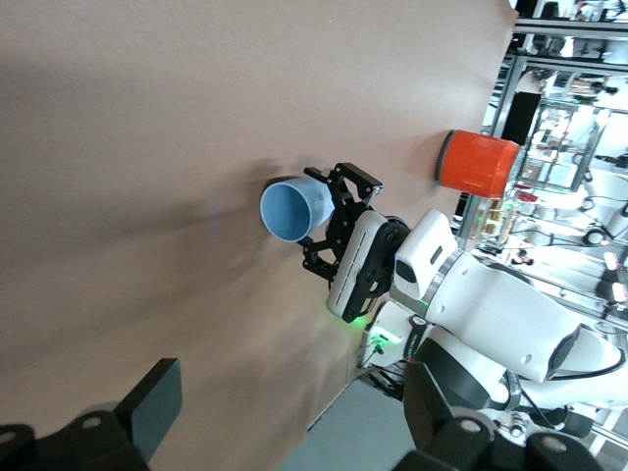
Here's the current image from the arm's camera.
Operator: Tell me the distance between point (551,352) and point (269,175). (in inches) Return JSON.
Robot: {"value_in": 15.2}
Operator: Out of point (289,329) and point (494,379), which is closer in? Return JSON.
Robot: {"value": "point (494,379)"}
Operator: From the camera, how far is point (269,175), in inches? Return JSON.
Robot: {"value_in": 19.8}
Operator: Which one is closer to the lens, point (334,154) or point (551,352), in this image? Return JSON.
Robot: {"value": "point (551,352)"}
Operator: Taking depth into account, what's the distance between point (334,154) and point (289,329), in inches? Return JSON.
Robot: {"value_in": 12.7}
Operator: How far back from the lens is point (377,133), in inches? Return JSON.
Robot: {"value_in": 29.2}
